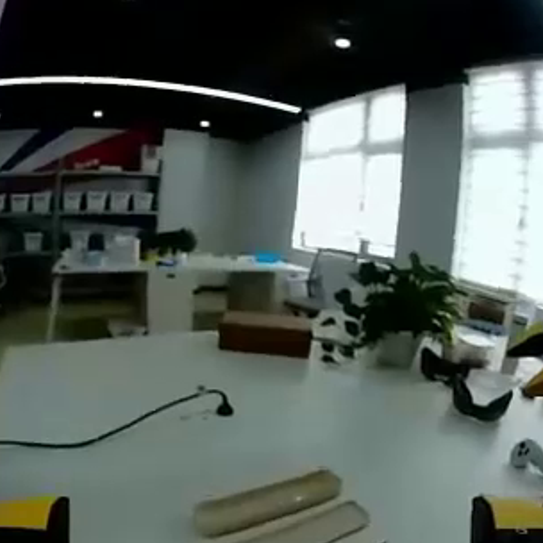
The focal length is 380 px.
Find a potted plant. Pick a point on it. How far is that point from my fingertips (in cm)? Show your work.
Where the fingertips would meet: pixel (278, 475), depth ≈ 12.4 cm
Potted plant: pixel (408, 306), depth ≈ 115.2 cm
Forward = object depth − fingertip depth = 115.2 − 12.4 = 102.8 cm
Right of the fingertips ≈ 38.8 cm
Down from the fingertips ≈ -12.4 cm
Straight-line distance = √(forward² + right² + down²) = √(102.8² + 38.8² + (-12.4)²) = 110.6 cm
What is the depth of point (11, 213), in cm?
425.9
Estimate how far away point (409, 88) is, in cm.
296.2
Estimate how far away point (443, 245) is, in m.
2.883
